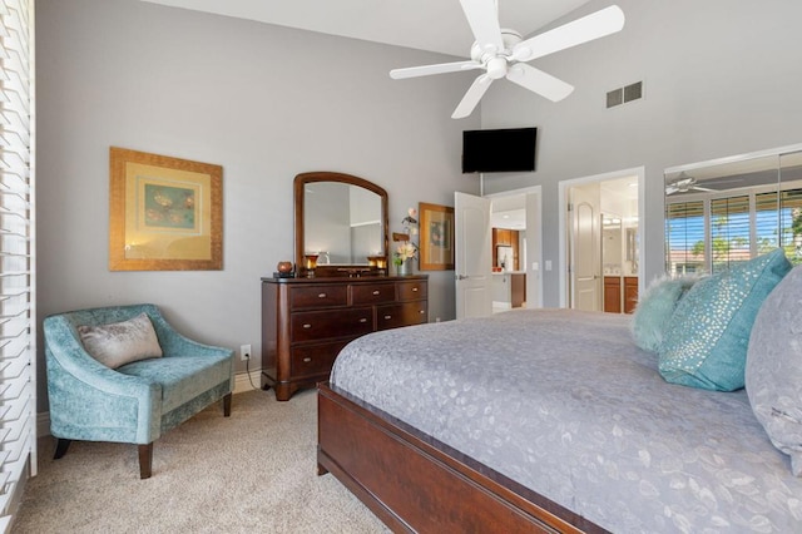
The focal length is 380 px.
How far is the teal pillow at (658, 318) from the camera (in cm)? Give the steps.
Edge pixels: (685, 275), (642, 349)
Actual span ≈ 32.4 cm
Apparent span = √((685 − 642)² + (349 − 275)²) = 86 px
Depth = focal length × actual span ÷ apparent span = 380 × 32.4 ÷ 86 = 143.2 cm
